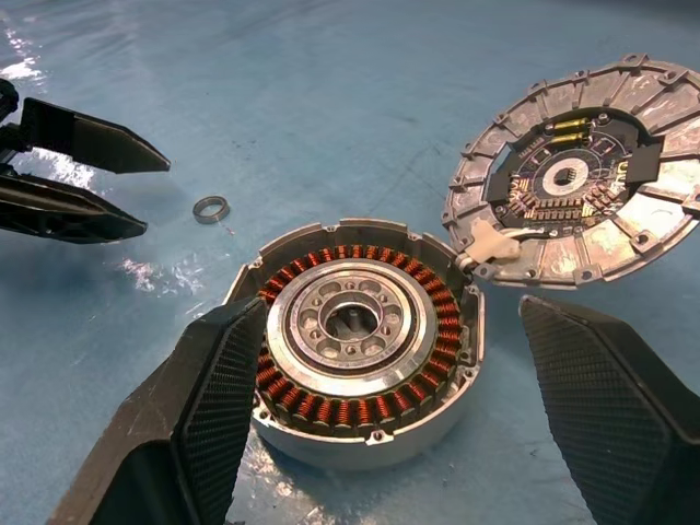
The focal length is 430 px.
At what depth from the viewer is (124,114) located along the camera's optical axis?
1.139 feet

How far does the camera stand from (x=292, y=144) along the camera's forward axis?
29.8 cm

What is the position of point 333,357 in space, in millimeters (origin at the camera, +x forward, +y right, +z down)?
(148, -4, 32)

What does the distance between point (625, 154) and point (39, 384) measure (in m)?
0.244

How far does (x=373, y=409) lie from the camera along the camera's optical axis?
134 mm

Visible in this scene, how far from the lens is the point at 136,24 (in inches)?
20.06

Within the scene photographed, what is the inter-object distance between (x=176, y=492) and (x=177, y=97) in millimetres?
363

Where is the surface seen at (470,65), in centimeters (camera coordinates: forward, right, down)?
(35.8, 10.5, -16.4)

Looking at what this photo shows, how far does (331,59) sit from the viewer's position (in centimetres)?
38.8

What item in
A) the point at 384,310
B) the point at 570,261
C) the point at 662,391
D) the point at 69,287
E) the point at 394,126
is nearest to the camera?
the point at 662,391

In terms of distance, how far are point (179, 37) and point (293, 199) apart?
32.5cm

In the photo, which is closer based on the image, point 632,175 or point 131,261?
point 632,175

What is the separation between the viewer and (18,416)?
17.4 cm

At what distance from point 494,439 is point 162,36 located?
510 mm

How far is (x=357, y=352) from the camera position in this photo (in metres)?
0.145

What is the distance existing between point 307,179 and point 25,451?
189mm

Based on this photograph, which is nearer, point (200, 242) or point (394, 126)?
point (200, 242)

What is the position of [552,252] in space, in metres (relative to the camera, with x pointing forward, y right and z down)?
(0.144, 0.069, -0.004)

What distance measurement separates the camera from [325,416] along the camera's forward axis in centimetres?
13.4

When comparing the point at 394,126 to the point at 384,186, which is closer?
the point at 384,186

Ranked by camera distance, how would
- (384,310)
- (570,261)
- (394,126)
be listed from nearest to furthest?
(570,261), (384,310), (394,126)

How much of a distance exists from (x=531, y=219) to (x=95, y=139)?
23.2cm

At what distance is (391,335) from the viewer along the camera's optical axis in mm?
149
